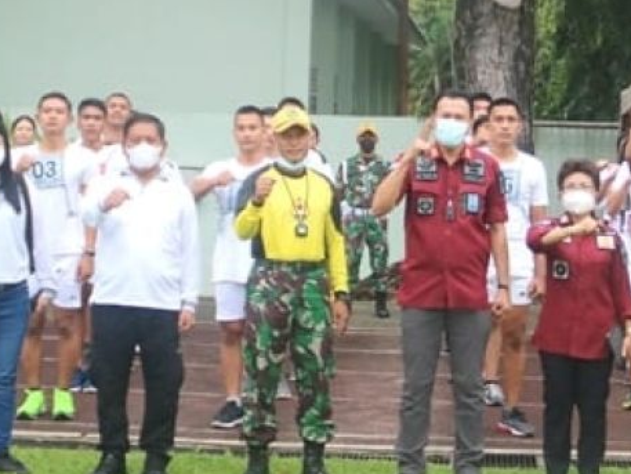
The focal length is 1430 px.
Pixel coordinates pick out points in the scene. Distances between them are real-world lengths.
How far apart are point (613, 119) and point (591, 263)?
1777cm

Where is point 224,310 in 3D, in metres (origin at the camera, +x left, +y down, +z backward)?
(0.58, 0.46, -9.28)

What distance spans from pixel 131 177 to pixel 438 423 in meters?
2.94

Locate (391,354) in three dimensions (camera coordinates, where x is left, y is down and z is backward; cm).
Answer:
(-69, 105, -1293)

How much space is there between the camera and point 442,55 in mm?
48550

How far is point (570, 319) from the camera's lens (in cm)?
724

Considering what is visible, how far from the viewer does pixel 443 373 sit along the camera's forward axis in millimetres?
11982

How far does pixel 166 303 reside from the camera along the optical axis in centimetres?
747

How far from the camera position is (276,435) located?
8.07 meters

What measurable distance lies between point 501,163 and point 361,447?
6.29 ft

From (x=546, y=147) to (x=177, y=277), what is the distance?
11698 mm

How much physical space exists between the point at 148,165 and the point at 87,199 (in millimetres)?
394

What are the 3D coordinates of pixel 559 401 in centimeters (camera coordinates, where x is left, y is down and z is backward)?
(-125, 84, -728)

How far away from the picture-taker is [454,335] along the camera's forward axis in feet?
23.9

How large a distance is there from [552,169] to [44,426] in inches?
432

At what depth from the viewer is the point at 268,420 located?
733 cm

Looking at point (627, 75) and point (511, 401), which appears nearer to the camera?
point (511, 401)

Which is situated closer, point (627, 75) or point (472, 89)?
point (472, 89)

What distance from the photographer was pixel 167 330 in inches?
294

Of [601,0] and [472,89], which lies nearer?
[472,89]

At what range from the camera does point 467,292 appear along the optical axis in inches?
284

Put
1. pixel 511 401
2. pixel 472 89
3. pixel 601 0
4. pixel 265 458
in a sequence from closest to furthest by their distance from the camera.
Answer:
pixel 265 458 < pixel 511 401 < pixel 472 89 < pixel 601 0

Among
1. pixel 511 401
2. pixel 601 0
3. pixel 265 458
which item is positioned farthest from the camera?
pixel 601 0
